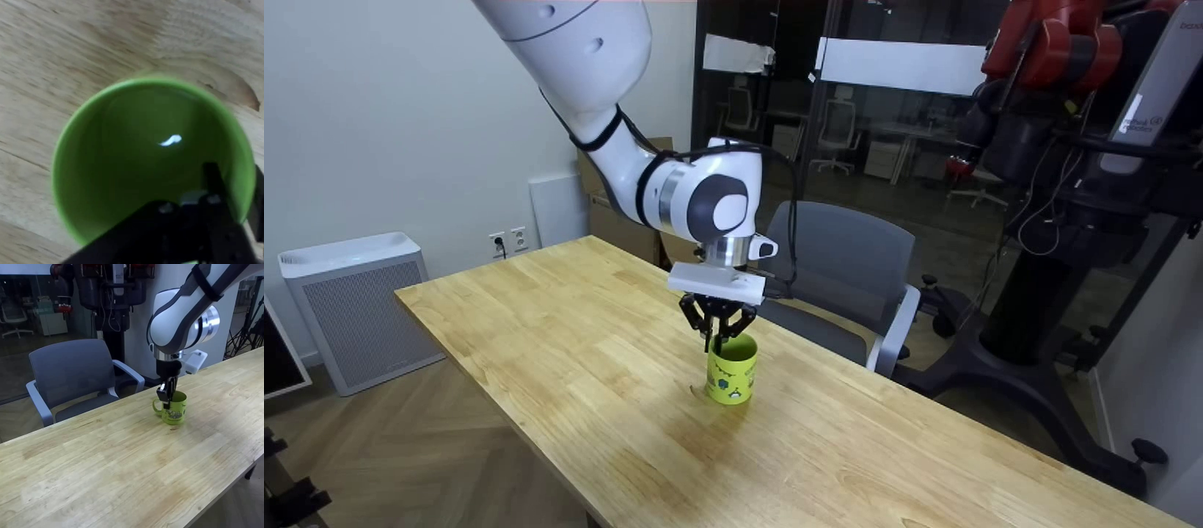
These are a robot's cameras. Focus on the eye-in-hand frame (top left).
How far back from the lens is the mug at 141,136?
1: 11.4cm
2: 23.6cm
2
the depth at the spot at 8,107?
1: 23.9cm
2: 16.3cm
1
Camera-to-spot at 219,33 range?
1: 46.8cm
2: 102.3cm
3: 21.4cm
3
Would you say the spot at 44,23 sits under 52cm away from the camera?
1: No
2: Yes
2
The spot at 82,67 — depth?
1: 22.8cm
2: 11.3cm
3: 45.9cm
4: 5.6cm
1
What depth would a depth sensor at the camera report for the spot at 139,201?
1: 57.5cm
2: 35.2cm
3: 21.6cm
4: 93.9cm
3
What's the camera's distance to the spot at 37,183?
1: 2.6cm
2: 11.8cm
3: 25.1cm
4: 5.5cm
3
